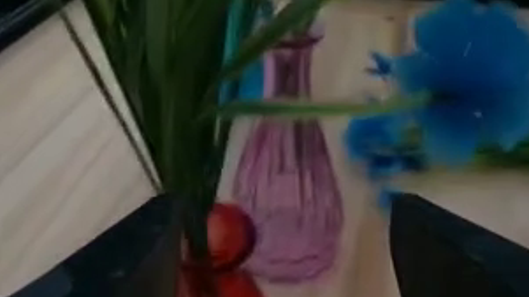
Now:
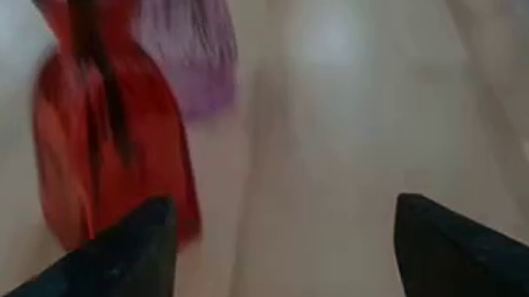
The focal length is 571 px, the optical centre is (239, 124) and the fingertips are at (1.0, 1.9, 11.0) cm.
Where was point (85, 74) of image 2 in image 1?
out of view
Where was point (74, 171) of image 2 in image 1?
out of view
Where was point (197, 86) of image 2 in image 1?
[299, 248]
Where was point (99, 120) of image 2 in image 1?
out of view
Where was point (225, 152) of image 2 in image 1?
out of view
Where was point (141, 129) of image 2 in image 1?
out of view
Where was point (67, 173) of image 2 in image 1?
out of view
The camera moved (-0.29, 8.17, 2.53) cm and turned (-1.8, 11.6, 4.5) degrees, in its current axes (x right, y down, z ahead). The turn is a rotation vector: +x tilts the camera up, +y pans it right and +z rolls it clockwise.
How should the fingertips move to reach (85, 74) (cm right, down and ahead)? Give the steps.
Same point in image 1: out of view, so can't triangulate
Depth by eye ≈ 18.8 cm
Right of the camera = (x − centre x) × depth ÷ focal length = (85 − 239) × 18.8 ÷ 571 = -5.1 cm
Down from the camera = (y − centre y) × depth ÷ focal length = (74 − 124) × 18.8 ÷ 571 = -1.6 cm
Offset = (right, down, depth) − fingertips = (-5.1, -1.6, 18.8) − (1.0, 1.9, 11.0) = (-6.1, -3.5, 7.8) cm
Would the fingertips close on that exact spot? no
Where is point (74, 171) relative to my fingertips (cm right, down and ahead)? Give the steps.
Same point in image 1: out of view, so can't triangulate
Depth by eye ≈ 19.8 cm
Right of the camera = (x − centre x) × depth ÷ focal length = (74 − 239) × 19.8 ÷ 571 = -5.7 cm
Down from the camera = (y − centre y) × depth ÷ focal length = (171 − 124) × 19.8 ÷ 571 = 1.6 cm
Offset = (right, down, depth) − fingertips = (-5.7, 1.6, 19.8) − (1.0, 1.9, 11.0) = (-6.7, -0.3, 8.8) cm
Would the fingertips close on that exact spot? no
